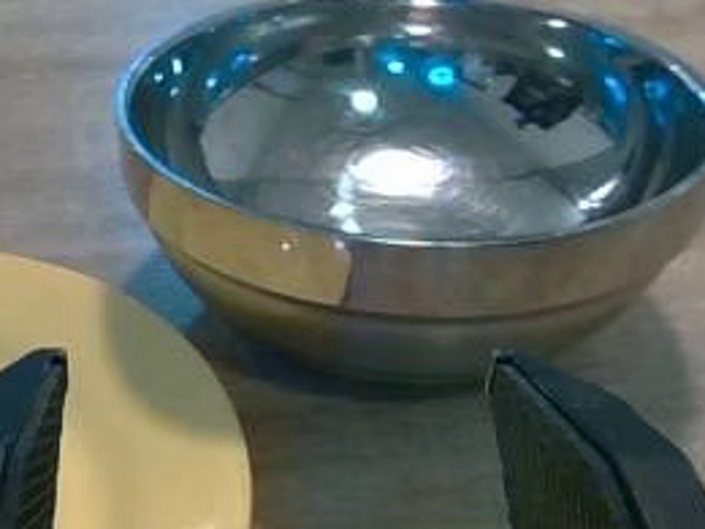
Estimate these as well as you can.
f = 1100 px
Estimate depth: the spot at column 421, row 261.

26.3 cm

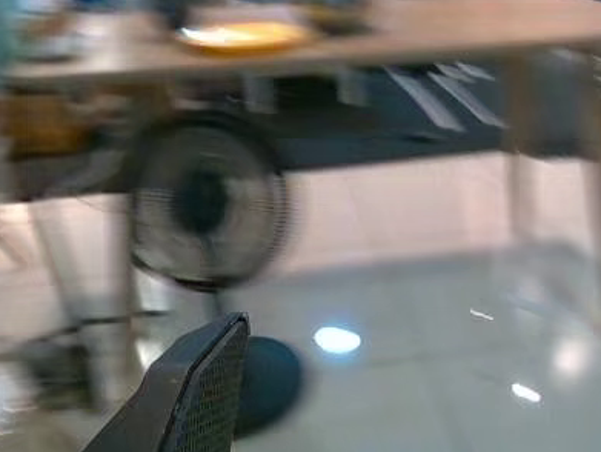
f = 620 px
Estimate depth: the spot at column 302, row 63.

95.6 cm

